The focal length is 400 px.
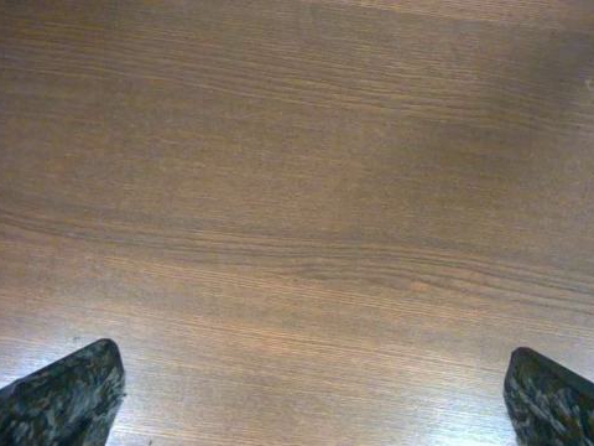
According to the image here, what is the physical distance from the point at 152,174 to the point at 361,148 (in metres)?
0.210

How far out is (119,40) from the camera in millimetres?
420

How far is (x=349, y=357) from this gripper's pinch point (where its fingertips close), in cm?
30.9

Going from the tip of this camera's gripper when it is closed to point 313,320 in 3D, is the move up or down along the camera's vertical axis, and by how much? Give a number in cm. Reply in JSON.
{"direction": "down", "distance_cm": 6.0}

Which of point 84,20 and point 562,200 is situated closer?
point 562,200

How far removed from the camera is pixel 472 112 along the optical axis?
0.385 meters

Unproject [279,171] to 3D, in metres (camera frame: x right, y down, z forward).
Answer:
(-0.017, -0.051, 0.400)

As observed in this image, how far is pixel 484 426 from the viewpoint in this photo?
1.219 ft

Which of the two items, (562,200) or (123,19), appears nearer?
(562,200)

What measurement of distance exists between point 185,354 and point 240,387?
0.206 ft

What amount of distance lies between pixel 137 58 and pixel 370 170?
0.262 meters

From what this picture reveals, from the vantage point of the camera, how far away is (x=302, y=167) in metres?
0.398

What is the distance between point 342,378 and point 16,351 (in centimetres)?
32.4

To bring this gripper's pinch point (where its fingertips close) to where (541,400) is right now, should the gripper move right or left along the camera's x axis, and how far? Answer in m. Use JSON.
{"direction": "right", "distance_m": 0.045}

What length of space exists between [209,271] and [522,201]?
314mm

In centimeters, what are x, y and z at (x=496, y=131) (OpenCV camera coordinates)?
(19.7, -9.0, 38.2)

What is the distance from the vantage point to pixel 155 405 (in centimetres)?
40.0

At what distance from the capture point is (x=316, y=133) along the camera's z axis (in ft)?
1.306

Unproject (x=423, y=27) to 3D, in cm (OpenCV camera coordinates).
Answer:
(12.7, -19.5, 39.4)

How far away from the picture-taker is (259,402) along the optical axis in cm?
39.1

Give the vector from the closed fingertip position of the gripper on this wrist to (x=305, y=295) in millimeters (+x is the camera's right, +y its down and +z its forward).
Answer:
(3, 36, 297)

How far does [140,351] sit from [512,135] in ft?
1.388

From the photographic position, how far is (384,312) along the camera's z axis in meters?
0.384

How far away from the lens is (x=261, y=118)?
0.404 meters

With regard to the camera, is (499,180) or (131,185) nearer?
(499,180)
